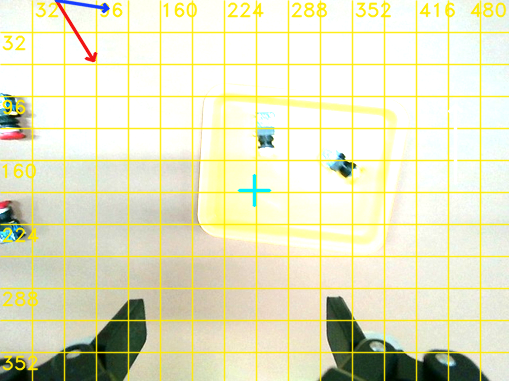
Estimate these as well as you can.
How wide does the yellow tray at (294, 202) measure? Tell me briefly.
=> Side to side, the width of the yellow tray at (294, 202) is about 0.334 m.
